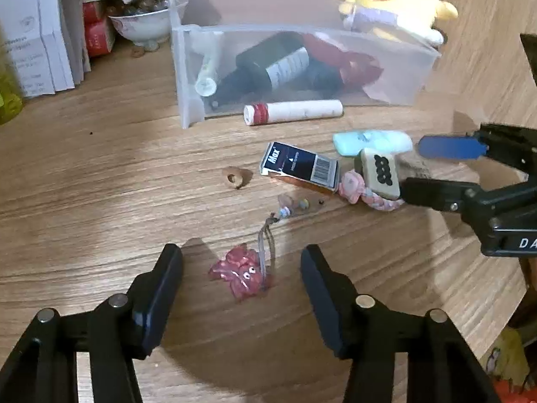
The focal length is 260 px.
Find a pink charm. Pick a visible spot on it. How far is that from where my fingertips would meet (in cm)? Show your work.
Where the fingertips would meet: pixel (242, 252), depth ≈ 13.1 cm
Pink charm: pixel (241, 269), depth ≈ 12.4 cm
Ahead = object depth − fingertip depth = 12.4 − 13.1 = -0.7 cm
Right of the fingertips ≈ 0.0 cm
Down from the fingertips ≈ 0.7 cm
Distance = √(ahead² + right² + down²) = √((-0.7)² + 0.0² + 0.7²) = 1.0 cm
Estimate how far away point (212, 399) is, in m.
0.084
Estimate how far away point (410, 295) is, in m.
0.116
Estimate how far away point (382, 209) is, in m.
0.143
